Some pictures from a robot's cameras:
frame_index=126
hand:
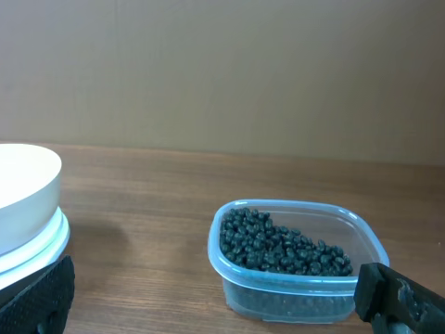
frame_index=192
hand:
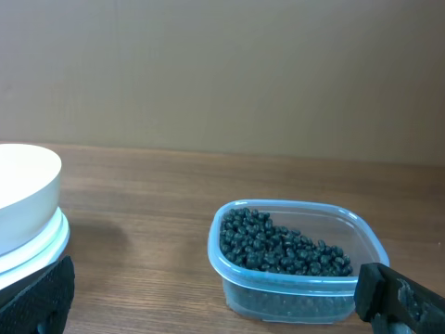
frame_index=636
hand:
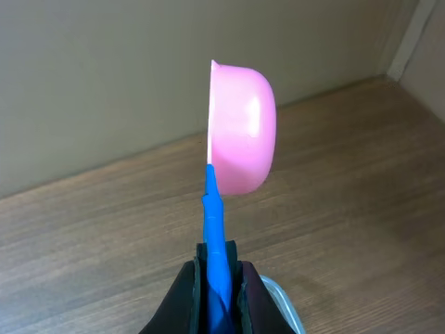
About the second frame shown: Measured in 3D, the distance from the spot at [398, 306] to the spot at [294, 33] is 20.9 inches.
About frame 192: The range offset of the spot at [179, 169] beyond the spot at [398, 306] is 18.9 inches.
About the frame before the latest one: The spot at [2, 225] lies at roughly 10.4 inches from the camera.
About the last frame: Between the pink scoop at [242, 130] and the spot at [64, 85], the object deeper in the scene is the spot at [64, 85].
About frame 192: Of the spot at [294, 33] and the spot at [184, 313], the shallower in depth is the spot at [184, 313].
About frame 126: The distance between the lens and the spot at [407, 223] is 17.2 inches.
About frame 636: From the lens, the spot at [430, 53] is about 20.4 inches away.
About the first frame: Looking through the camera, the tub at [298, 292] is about 9.3 inches away.
